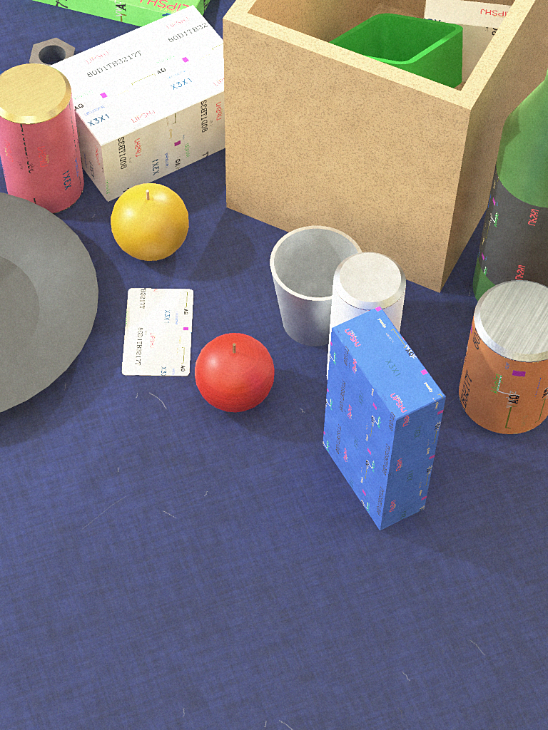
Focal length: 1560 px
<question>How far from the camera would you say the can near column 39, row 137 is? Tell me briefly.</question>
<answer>Looks like 1.25 metres.</answer>
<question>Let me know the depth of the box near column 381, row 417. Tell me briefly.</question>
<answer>Roughly 1.07 metres from the viewpoint.</answer>
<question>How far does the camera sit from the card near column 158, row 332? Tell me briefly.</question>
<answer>Its depth is about 1.27 metres.</answer>
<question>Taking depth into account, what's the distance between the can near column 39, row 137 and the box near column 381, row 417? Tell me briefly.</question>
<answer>0.39 metres or so.</answer>
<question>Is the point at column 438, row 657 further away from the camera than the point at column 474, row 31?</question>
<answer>no</answer>
